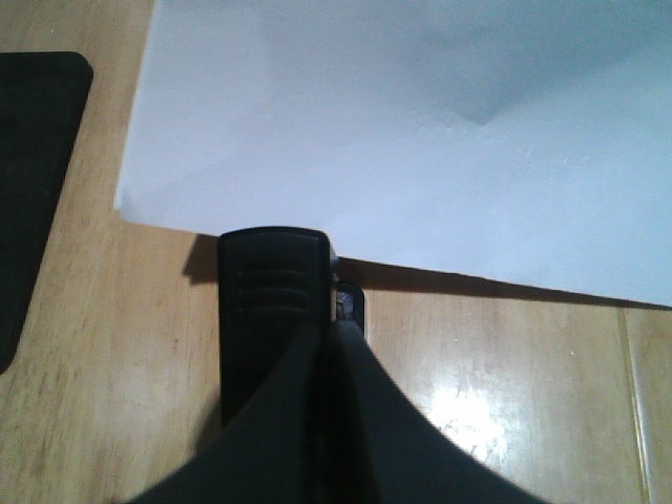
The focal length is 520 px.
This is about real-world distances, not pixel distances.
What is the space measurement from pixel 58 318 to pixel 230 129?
12.4 centimetres

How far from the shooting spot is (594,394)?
0.662ft

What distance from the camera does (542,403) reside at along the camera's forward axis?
204 mm

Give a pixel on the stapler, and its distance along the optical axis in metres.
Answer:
(272, 282), 0.145 metres

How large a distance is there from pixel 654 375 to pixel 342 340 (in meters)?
0.16

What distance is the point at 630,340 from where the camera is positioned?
0.21 metres

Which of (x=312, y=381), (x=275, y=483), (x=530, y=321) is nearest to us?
(x=275, y=483)

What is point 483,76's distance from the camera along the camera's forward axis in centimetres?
25.6

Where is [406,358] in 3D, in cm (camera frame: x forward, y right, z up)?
(22.0, 3.5, -5.5)

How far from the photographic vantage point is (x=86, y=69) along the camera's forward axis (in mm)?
297

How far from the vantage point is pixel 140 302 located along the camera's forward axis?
25.0 cm

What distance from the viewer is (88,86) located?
304 millimetres

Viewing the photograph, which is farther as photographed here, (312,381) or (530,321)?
(530,321)

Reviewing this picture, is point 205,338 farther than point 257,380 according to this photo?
Yes

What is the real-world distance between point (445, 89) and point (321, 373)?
19.4cm

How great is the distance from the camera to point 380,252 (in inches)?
9.33

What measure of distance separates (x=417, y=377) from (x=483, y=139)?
4.48 inches

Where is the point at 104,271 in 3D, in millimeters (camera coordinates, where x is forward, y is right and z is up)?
(259, -108, -21)

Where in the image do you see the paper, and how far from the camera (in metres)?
[419,126], 0.249 metres
